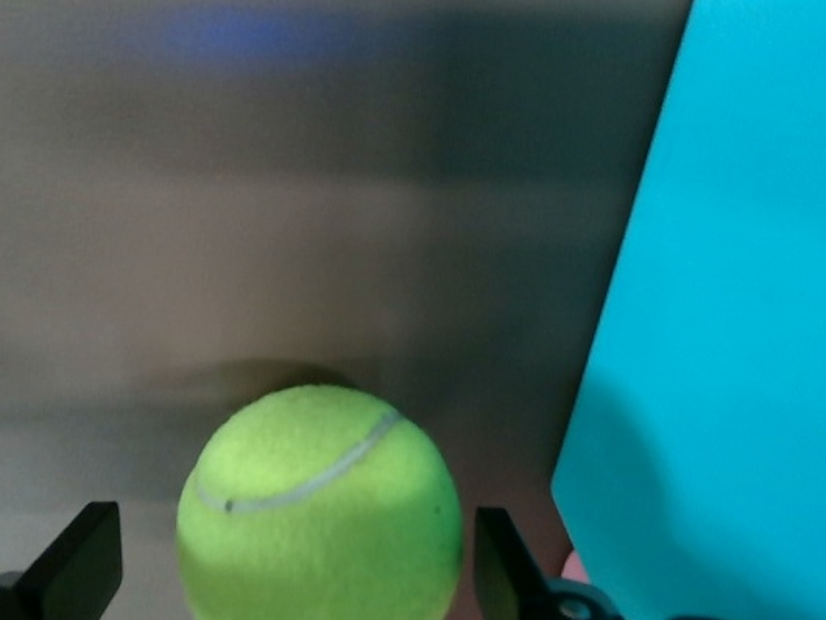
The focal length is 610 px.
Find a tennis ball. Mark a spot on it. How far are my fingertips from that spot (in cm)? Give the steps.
Where the fingertips would meet: at (302, 519), depth ≈ 16.4 cm
Tennis ball: at (318, 538), depth ≈ 12.2 cm
Forward = object depth − fingertip depth = 12.2 − 16.4 = -4.2 cm
Right of the fingertips ≈ 0.6 cm
Down from the fingertips ≈ -1.1 cm
Distance = √(forward² + right² + down²) = √((-4.2)² + 0.6² + (-1.1)²) = 4.4 cm
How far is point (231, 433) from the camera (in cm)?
14.1
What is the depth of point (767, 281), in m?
0.102
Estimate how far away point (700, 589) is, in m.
0.119
